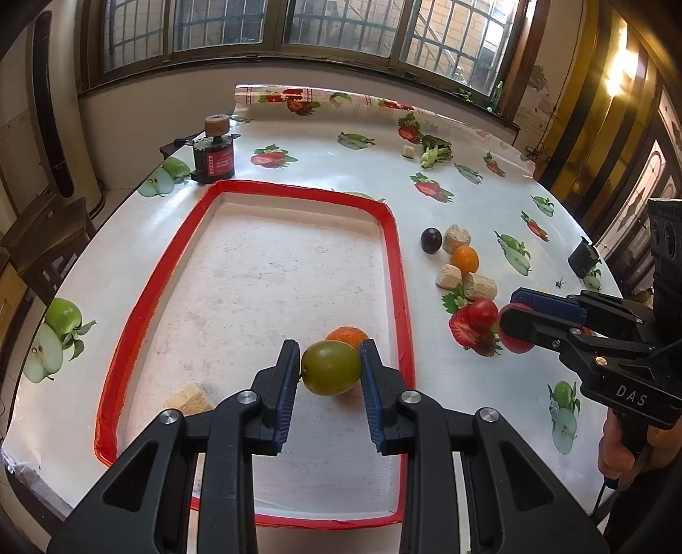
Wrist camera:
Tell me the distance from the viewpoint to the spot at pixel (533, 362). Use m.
Approx. 0.217 m.
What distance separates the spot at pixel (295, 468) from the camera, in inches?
Approx. 5.5 in.
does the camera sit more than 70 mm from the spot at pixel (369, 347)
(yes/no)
Yes.
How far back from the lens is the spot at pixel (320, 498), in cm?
Approx. 12.8 cm.
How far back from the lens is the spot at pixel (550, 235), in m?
Approx. 0.419 m.
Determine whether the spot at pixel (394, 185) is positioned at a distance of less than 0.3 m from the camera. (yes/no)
No.
